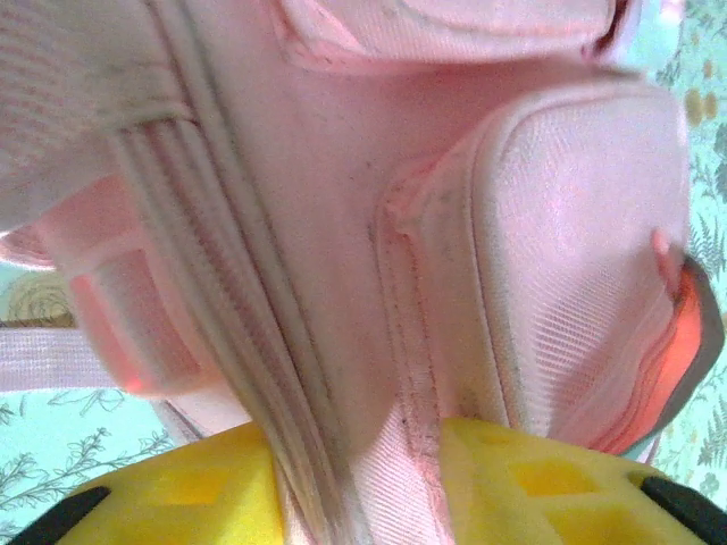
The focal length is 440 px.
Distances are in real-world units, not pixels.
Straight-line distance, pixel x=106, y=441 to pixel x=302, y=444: 154 mm.
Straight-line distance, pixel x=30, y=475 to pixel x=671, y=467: 551 mm.
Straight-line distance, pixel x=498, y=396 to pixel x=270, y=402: 44 mm.
